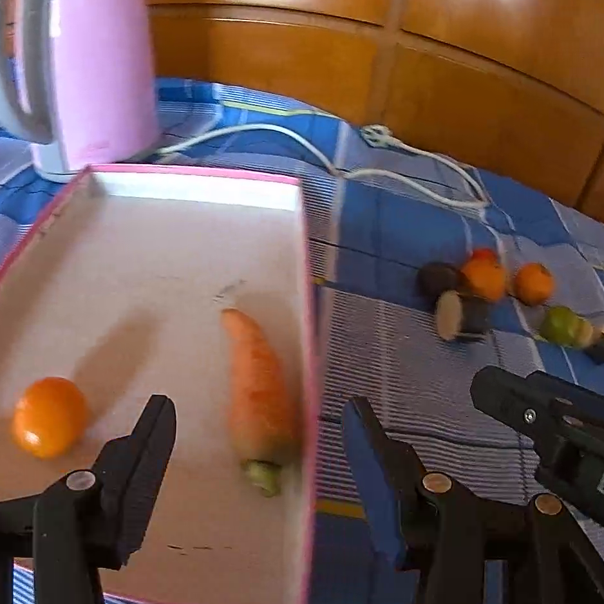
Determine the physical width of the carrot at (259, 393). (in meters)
About 0.028 m
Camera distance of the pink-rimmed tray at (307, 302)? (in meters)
About 0.209 m
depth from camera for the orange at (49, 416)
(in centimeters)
About 15.1 cm
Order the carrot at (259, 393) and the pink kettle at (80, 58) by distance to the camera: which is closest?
The carrot
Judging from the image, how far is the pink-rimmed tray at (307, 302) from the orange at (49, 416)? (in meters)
About 0.140 m
